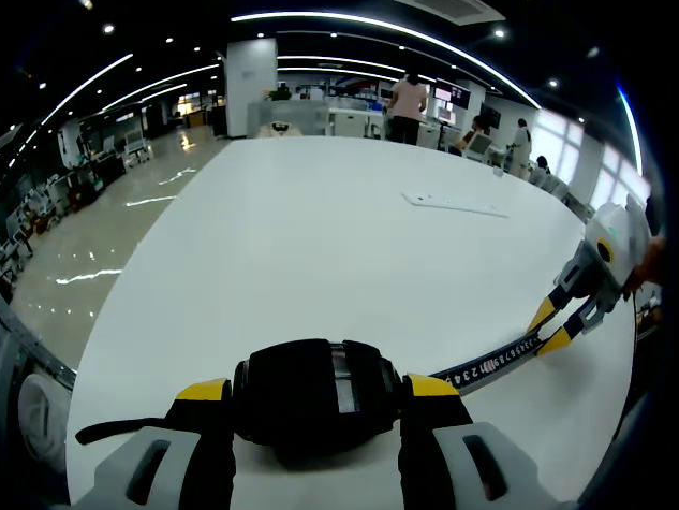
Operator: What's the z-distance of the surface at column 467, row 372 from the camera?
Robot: 15.3 centimeters
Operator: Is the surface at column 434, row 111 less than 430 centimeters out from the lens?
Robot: yes
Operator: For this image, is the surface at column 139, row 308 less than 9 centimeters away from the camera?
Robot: no
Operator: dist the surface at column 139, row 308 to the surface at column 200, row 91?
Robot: 670.7 centimeters
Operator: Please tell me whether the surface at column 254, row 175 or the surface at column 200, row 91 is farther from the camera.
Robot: the surface at column 200, row 91
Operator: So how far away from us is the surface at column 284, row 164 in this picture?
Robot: 50.8 centimeters
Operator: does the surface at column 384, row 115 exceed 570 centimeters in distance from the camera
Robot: no
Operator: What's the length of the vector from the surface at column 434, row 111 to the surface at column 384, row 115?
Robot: 115.3 centimeters
